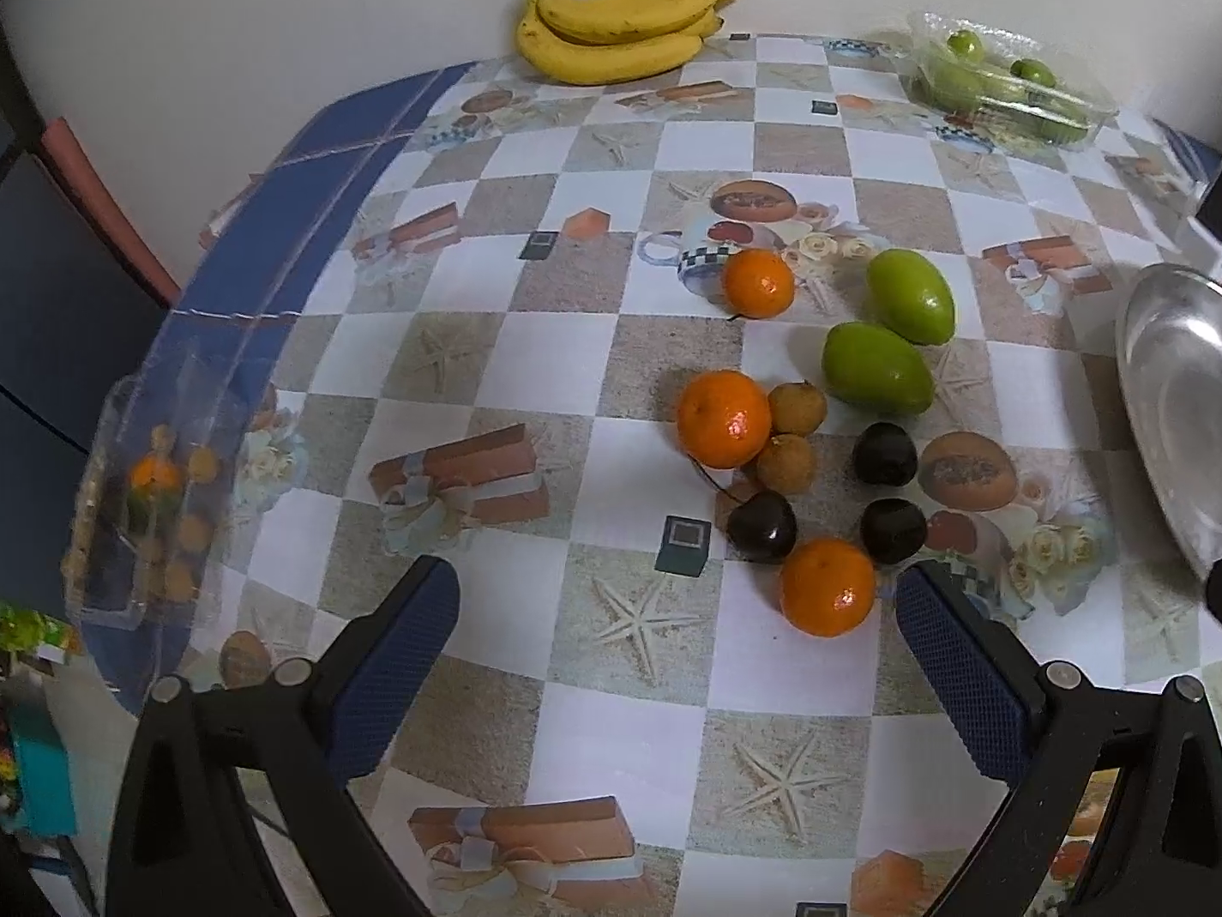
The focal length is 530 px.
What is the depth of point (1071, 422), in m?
0.220
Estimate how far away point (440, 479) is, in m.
0.243
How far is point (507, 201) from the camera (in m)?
0.337
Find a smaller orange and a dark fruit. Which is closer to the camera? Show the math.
Smaller orange: pixel (756, 280), depth: about 24.5 cm
Dark fruit: pixel (885, 454), depth: about 20.6 cm
Compare the depths: 20.6 < 24.5
Answer: dark fruit
